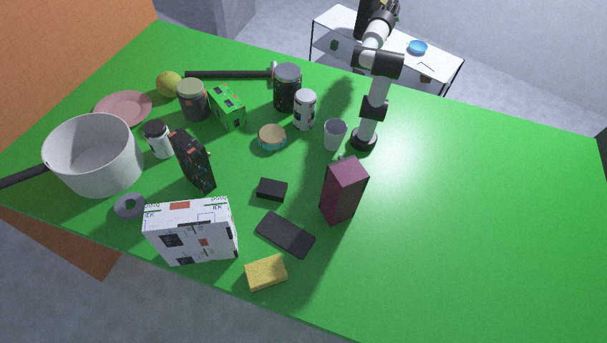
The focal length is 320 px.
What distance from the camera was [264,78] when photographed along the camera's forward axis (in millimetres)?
1145

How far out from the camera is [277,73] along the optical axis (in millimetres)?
948

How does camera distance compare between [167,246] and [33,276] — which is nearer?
[167,246]

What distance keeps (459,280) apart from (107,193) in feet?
2.96

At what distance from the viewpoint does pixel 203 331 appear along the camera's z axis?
1.41 m

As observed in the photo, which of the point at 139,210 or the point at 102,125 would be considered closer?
the point at 139,210

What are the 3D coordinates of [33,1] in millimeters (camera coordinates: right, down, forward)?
(-720, -453, 858)

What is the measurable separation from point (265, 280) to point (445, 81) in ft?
3.86

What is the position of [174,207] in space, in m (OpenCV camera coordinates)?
(-0.249, 0.070, 0.621)

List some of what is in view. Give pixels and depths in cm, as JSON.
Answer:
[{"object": "plate", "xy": [126, 106], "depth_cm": 102.2}, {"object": "box", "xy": [227, 107], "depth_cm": 94.2}, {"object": "block", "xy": [271, 189], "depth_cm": 85.3}, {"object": "hammer", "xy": [234, 73], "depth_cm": 111.6}]

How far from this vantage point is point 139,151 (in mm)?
883

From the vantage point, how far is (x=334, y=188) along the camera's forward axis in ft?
2.33

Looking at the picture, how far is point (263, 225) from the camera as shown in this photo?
81.4 cm

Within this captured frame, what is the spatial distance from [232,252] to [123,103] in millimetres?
643

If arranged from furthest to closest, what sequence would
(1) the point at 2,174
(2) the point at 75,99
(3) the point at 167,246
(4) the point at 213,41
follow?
(4) the point at 213,41
(2) the point at 75,99
(1) the point at 2,174
(3) the point at 167,246

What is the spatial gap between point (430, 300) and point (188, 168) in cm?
65.8

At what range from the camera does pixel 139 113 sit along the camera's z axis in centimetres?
100.5

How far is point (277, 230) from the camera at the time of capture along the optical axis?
2.653 ft
